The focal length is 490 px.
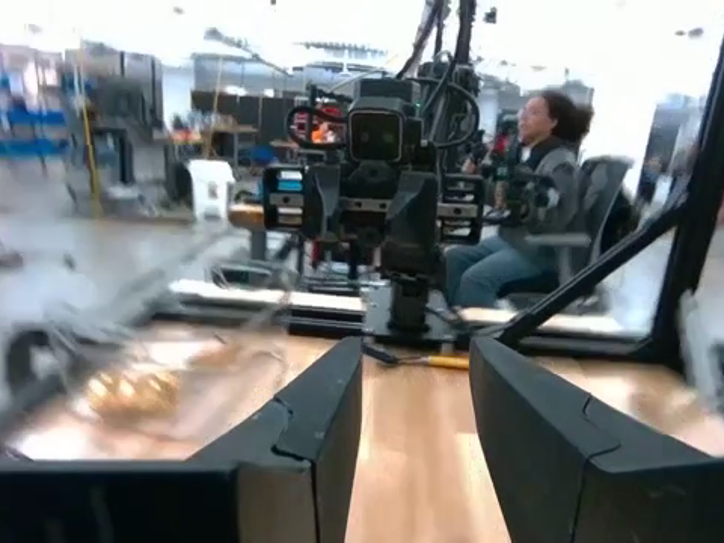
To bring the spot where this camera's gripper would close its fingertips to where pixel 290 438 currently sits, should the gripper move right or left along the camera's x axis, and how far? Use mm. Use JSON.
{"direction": "left", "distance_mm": 22}

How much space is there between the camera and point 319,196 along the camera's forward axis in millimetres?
387

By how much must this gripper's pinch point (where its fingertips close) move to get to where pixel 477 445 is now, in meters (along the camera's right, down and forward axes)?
(0.100, 0.151, 0.365)

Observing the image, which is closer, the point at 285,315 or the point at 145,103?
the point at 285,315

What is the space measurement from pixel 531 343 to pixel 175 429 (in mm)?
474

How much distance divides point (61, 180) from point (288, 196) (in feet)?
16.658

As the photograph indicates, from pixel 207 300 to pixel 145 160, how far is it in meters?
4.598

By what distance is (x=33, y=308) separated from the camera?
279.9 cm

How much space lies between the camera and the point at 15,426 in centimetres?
45.3

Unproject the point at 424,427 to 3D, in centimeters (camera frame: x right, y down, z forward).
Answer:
(6.5, 16.1, 50.0)

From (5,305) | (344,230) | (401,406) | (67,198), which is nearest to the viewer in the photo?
(344,230)

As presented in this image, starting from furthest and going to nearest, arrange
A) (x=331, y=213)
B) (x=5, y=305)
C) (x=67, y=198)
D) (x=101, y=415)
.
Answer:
1. (x=67, y=198)
2. (x=5, y=305)
3. (x=101, y=415)
4. (x=331, y=213)

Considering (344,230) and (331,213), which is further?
(344,230)

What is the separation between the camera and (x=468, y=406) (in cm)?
54.3

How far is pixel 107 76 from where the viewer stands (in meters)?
4.550

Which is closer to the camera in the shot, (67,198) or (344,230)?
(344,230)

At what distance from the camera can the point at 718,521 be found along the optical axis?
1.53 inches

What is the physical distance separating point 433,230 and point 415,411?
0.741ft

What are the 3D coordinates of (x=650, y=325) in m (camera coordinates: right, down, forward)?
(0.418, 0.077, 0.690)

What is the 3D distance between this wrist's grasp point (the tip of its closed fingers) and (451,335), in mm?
585

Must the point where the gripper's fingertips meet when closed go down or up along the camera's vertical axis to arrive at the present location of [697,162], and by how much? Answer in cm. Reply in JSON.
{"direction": "up", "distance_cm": 15.9}

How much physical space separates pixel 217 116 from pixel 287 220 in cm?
477.2

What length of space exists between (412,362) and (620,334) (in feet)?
1.124

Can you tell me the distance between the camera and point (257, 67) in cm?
465.2

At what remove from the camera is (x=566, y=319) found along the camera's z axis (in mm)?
779

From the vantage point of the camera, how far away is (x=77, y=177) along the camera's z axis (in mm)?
4658

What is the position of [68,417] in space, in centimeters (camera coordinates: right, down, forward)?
(-28.4, 14.1, 47.6)
